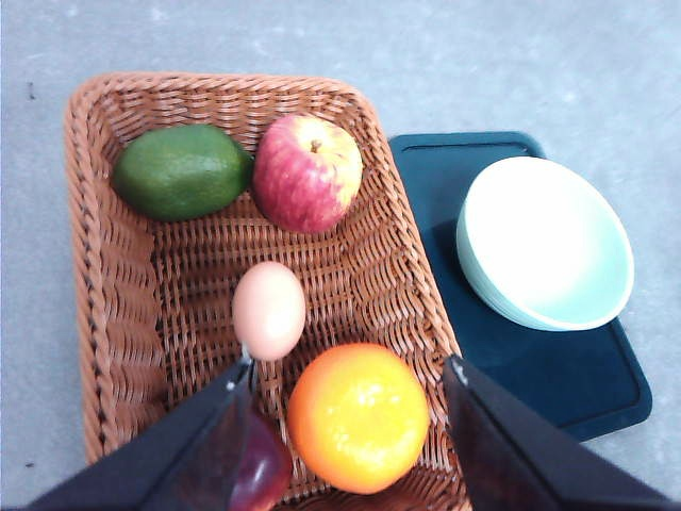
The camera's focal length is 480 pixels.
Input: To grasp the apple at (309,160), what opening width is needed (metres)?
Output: 0.068m
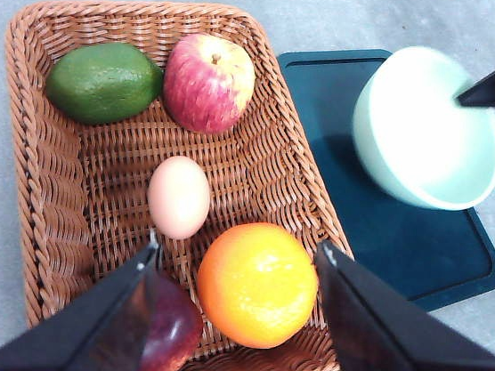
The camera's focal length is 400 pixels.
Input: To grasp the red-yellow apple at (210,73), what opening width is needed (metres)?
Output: 0.068m
